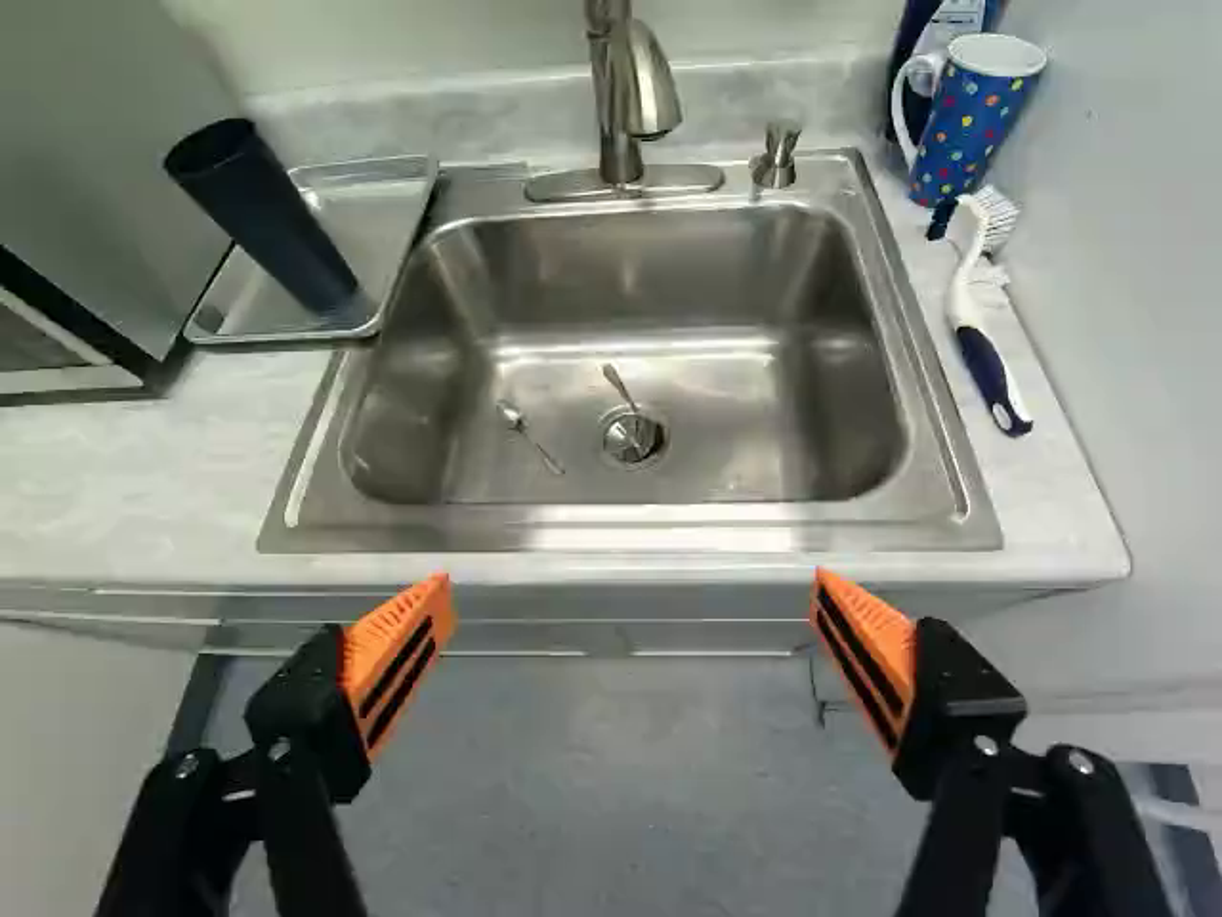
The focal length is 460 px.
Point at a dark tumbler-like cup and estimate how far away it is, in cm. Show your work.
Pixel: (291, 239)
Opposite edges: (241, 245), (297, 189)
Span in the image = sqrt((297 - 241)**2 + (245 - 189)**2) = 79 px
Real span ~ 7.6 cm
Depth = focal length * real span / span in the image = 460 * 7.6 / 79 = 44.3 cm
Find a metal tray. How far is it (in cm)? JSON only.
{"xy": [367, 201], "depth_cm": 62.1}
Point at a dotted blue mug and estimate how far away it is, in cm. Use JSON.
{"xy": [986, 75], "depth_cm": 40.1}
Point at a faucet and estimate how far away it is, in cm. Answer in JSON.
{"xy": [638, 109], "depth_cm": 33.8}
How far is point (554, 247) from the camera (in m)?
0.616
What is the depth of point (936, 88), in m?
0.455
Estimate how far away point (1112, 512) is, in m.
0.357
